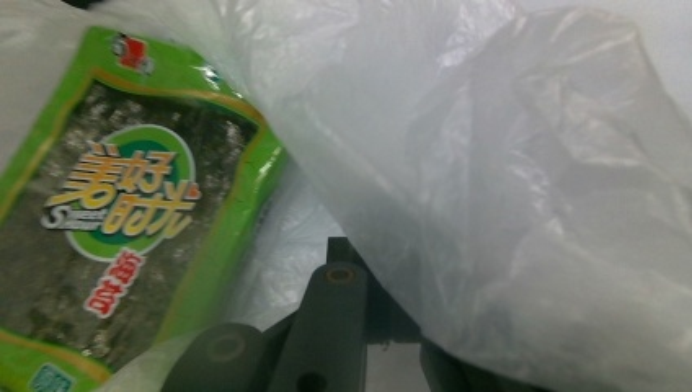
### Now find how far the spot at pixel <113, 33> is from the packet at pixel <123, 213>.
7.4 cm.

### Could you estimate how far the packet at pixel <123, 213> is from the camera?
12.2 cm.

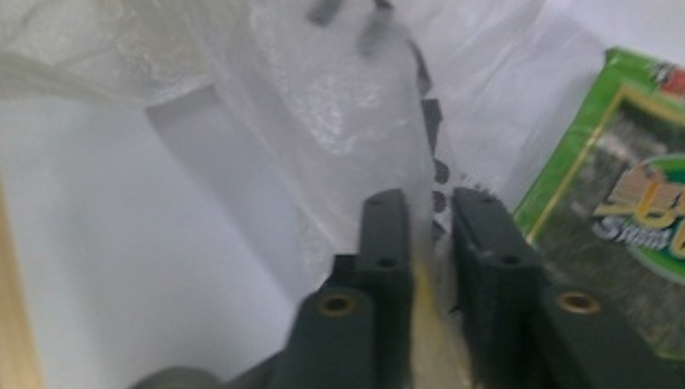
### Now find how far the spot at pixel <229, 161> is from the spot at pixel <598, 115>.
16.5 cm.

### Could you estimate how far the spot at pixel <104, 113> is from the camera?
27.9 cm.

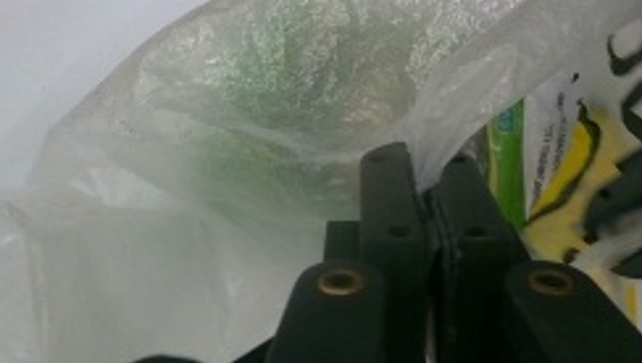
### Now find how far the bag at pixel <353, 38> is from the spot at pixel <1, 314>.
16.6 cm.

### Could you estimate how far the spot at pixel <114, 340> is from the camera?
21.1 cm.

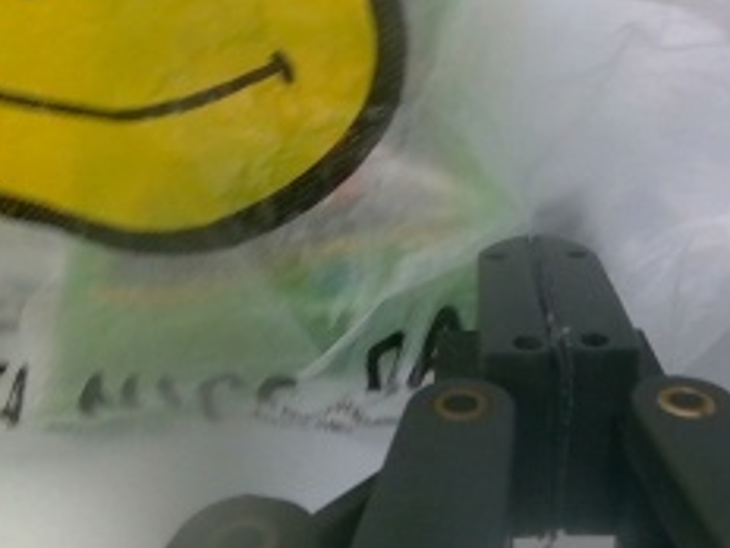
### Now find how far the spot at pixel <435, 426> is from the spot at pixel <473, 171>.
10.6 cm.

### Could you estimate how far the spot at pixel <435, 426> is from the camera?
7.5 cm.

